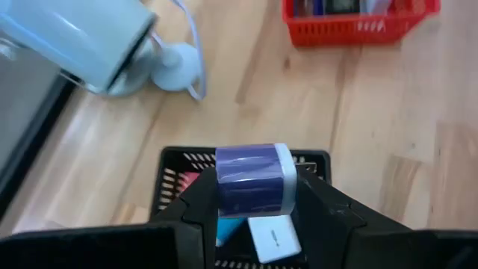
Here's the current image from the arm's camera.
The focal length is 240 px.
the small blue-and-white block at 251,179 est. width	3.1 centimetres
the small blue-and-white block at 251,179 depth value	9.2 centimetres
